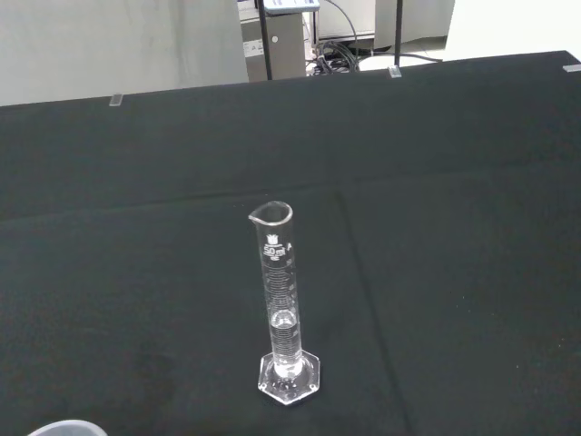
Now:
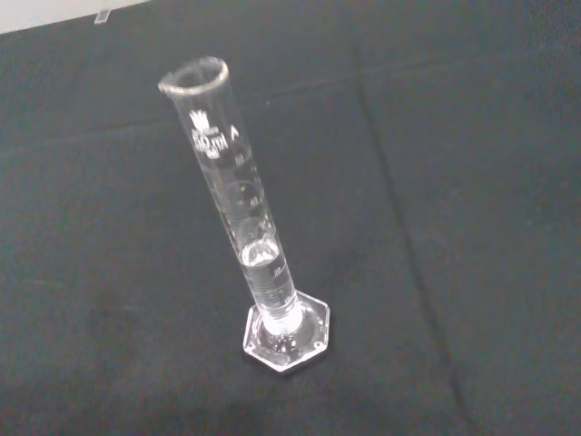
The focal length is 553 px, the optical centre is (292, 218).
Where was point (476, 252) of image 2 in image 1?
[421, 325]
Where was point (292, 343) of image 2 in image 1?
[294, 385]
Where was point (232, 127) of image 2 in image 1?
[289, 243]
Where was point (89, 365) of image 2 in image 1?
[139, 395]
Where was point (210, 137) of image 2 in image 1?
[276, 249]
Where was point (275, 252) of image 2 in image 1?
[293, 319]
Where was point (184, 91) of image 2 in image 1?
[266, 223]
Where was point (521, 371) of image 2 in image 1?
[449, 409]
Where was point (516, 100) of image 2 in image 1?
[450, 213]
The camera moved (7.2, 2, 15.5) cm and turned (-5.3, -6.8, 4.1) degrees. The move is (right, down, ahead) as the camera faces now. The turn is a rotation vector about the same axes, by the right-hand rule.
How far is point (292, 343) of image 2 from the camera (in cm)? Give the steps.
Match in image 1: (294, 385)
Lens distortion: small
Without the rotation = (294, 385) rotated by (5.3, 6.8, -4.1) degrees = (369, 329)
Parallax in x = 369 - 292 = 77 px
Pixels from centre = 369 - 292 = 77 px
Depth = (focal length * move right - pixels from centre * move ahead) / parallax = (553 * 7.2 - 77 * 15.5) / 77 = (3981.6 - 1193.5) / 77 = 2788.1 / 77 = 36.2 cm
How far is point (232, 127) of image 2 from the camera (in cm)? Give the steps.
Match in image 1: (289, 243)
Lens distortion: small
Without the rotation = (289, 243) rotated by (5.3, 6.8, -4.1) degrees = (355, 190)
Parallax in x = 355 - 232 = 123 px
Pixels from centre = 355 - 292 = 63 px
Depth = (focal length * move right - pixels from centre * move ahead) / parallax = (553 * 7.2 - 63 * 15.5) / 123 = (3981.6 - 976.5) / 123 = 3005.1 / 123 = 24.4 cm
